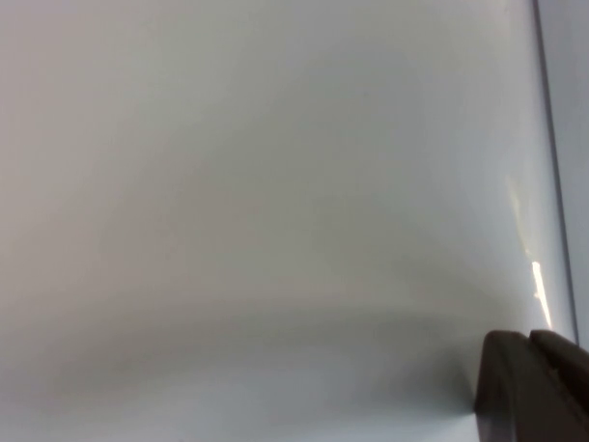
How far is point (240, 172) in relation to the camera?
10.6cm

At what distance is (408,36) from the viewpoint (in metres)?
0.116

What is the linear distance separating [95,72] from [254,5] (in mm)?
31

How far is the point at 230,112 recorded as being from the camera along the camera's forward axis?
0.105 meters

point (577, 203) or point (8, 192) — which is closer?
point (8, 192)

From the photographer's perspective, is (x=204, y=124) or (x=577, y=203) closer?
(x=204, y=124)

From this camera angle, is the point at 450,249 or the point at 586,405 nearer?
the point at 586,405

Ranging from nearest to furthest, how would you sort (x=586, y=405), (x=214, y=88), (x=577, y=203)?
(x=586, y=405), (x=214, y=88), (x=577, y=203)

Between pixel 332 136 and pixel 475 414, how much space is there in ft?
0.216

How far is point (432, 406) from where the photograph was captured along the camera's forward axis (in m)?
0.122

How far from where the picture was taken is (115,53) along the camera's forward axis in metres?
0.098

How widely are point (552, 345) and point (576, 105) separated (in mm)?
57

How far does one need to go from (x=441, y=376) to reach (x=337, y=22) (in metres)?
0.075

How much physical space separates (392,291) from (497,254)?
0.027 metres

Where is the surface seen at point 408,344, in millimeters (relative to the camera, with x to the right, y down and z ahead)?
(23, 25, 119)

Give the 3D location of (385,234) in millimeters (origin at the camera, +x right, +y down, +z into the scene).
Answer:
(18, 3, 116)

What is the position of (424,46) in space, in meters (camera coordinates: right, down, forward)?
(0.026, -0.035, 0.117)

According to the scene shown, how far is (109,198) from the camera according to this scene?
0.099 metres

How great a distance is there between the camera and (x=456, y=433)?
0.409 ft

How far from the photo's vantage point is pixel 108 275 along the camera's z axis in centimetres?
9.9

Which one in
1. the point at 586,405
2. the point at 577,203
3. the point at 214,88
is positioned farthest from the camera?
the point at 577,203

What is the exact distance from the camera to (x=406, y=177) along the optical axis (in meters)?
0.117

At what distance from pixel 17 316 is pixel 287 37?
68 millimetres
